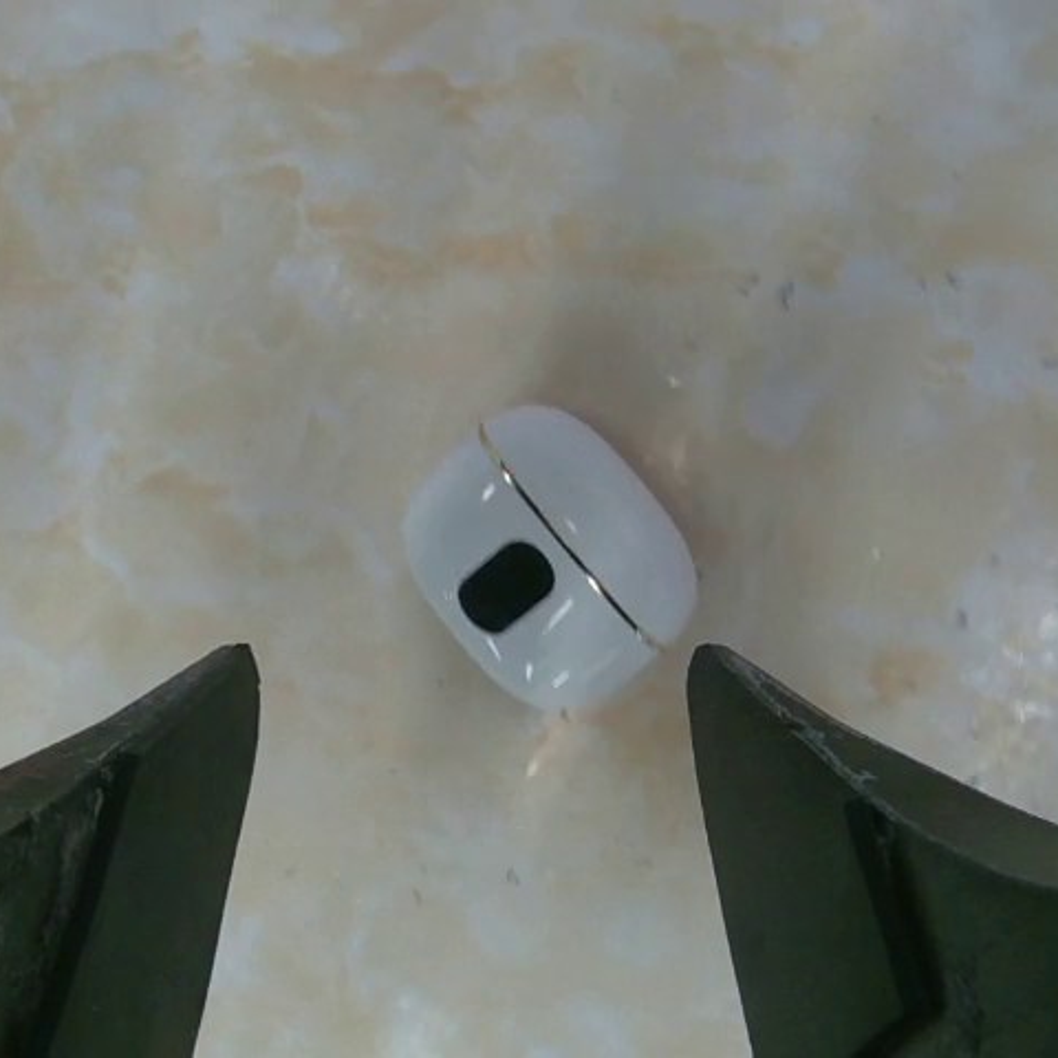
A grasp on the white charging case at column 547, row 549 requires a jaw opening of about 0.053 meters.
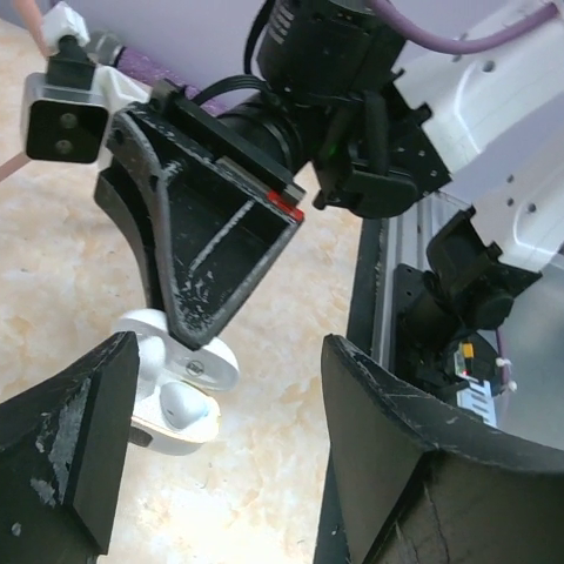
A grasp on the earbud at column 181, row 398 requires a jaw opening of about 0.015 meters.
